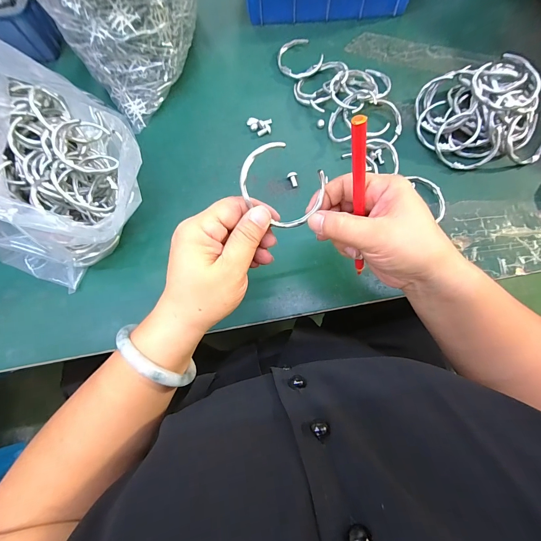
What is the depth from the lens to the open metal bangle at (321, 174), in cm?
21.6
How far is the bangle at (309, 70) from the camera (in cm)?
39.9
